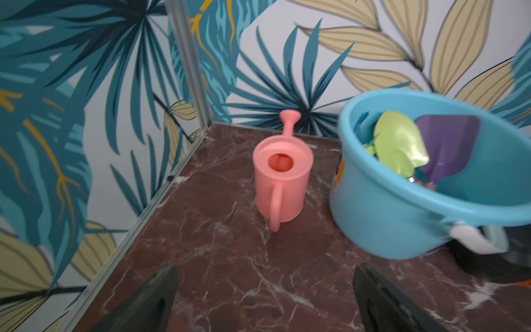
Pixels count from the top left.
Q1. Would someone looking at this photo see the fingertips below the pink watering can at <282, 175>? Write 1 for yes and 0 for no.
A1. 1.

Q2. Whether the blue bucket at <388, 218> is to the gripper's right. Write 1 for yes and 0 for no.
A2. 1

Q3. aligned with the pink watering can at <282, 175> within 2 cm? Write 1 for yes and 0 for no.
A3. 0

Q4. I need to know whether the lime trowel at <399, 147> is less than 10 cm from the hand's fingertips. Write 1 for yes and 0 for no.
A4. 0

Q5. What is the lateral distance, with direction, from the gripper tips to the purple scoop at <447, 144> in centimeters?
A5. The arm's lateral step to align the jaws with the purple scoop at <447, 144> is 28.1 cm right.

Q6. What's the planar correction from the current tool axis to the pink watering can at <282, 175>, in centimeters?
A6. The alignment correction needed for the pink watering can at <282, 175> in the tool frame is 2.6 cm right and 4.5 cm down.

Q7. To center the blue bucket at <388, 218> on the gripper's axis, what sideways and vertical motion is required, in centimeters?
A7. The alignment correction needed for the blue bucket at <388, 218> in the gripper's frame is 14.7 cm right and 6.5 cm down.

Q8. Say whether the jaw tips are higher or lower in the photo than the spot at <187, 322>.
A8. The jaw tips are higher in the photo.

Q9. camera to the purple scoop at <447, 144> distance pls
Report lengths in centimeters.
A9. The scene depth at the purple scoop at <447, 144> is 28.5 cm.

